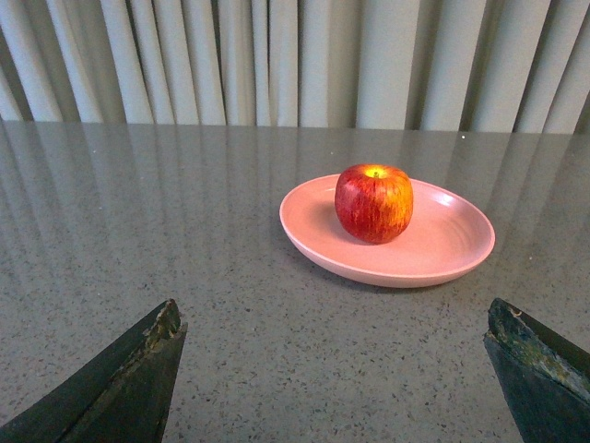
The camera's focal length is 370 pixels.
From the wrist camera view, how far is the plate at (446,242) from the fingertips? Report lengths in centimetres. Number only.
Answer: 28
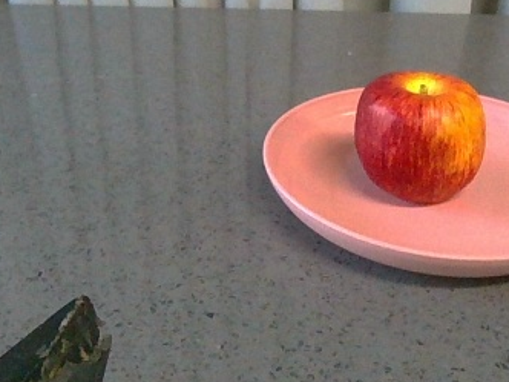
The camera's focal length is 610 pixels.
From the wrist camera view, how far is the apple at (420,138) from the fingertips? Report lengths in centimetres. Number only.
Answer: 22
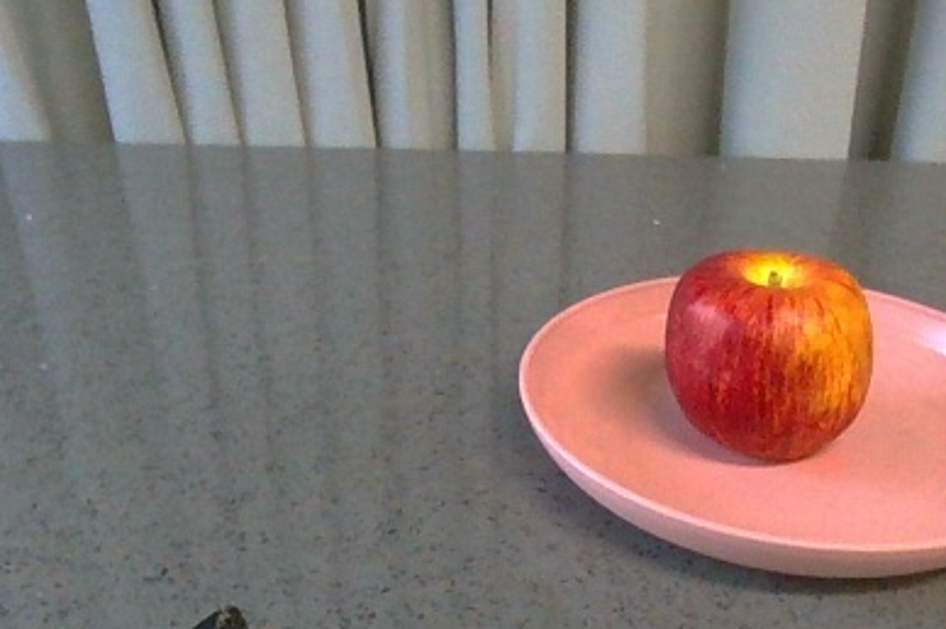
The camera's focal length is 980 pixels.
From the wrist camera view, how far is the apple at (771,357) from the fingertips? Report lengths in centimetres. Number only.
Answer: 22
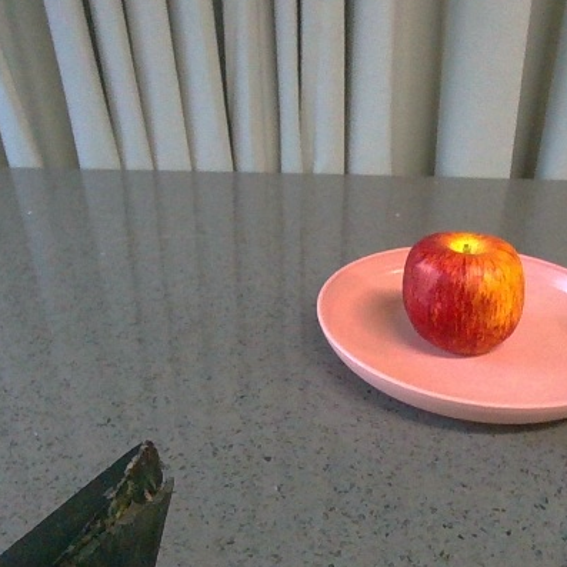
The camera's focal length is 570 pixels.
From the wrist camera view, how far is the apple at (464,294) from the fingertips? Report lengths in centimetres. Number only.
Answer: 22
